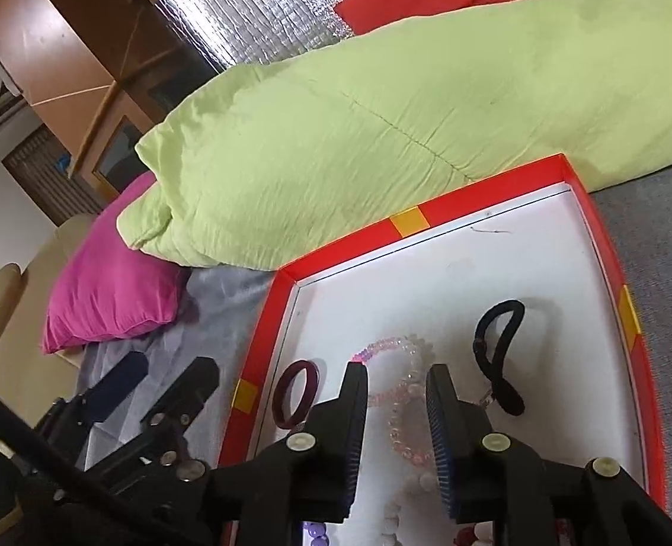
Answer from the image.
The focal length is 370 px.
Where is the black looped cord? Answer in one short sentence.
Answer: The black looped cord is inside the shallow box, to the right of the pink beaded bracelet.
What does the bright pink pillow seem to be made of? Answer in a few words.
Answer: Soft, shiny fabric
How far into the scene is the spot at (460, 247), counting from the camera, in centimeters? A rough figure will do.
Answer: roughly 24 centimeters
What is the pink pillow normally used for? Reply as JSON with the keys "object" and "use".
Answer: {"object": "pink pillow", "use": "resting the head or back on"}
